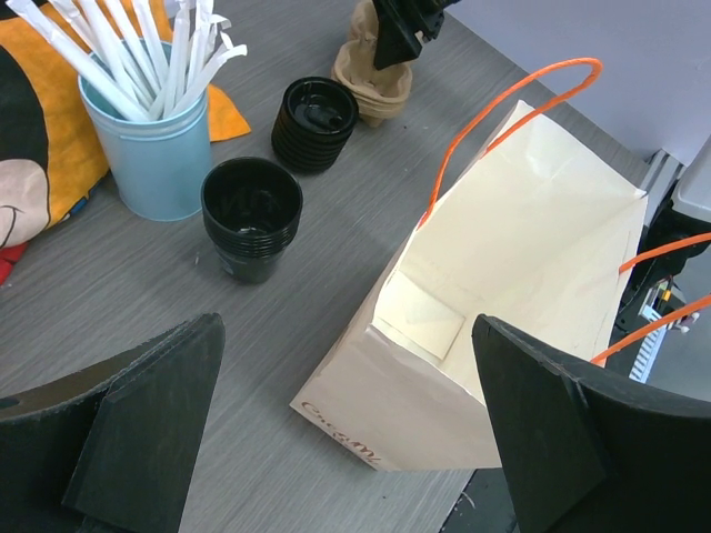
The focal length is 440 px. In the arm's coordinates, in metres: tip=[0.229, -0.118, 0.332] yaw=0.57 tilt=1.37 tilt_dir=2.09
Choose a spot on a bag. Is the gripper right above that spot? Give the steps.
Bag: at (524, 244)
Spot straight below the gripper: (281, 437)
Error right in the image ≈ 0.192 m
Error up in the image ≈ 0.143 m
Image right, in the arm's axes = (cos(yaw), sin(yaw)) = (cos(0.57), sin(0.57)) = (0.842, 0.540)
Image up, in the arm's axes = (-sin(yaw), cos(yaw)) = (-0.540, 0.842)
Move = error right · image right + error up · image up = 0.192 · (0.842, 0.540) + 0.143 · (-0.540, 0.842) = (0.084, 0.224) m
Goal = tip + move = (0.229, -0.118) + (0.084, 0.224) = (0.313, 0.106) m
Length of the move = √(0.084² + 0.224²) = 0.239 m
Lined up (within 0.02 m)? 0.239 ≥ 0.02, so no
